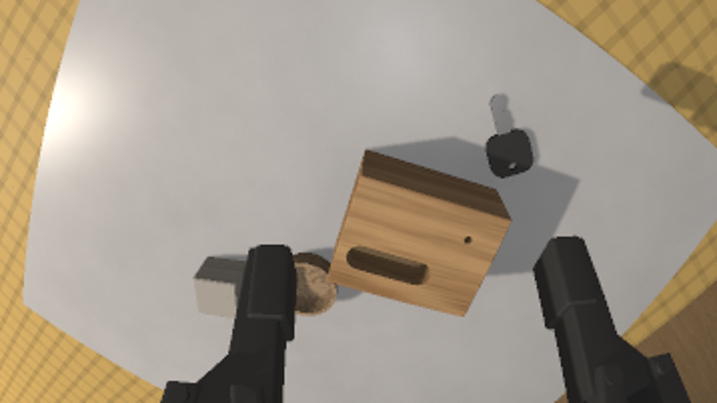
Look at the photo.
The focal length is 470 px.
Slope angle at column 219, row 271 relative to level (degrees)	89
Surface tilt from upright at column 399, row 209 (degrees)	90
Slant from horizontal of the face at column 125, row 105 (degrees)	0
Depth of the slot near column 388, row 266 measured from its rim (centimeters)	1.8
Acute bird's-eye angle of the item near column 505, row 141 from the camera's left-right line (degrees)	71
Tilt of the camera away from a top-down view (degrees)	25
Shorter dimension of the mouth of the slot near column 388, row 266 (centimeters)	1.4
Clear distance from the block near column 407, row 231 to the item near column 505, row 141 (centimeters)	0.8
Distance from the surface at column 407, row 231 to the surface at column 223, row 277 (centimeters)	11.3
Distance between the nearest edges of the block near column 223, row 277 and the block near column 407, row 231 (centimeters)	5.6
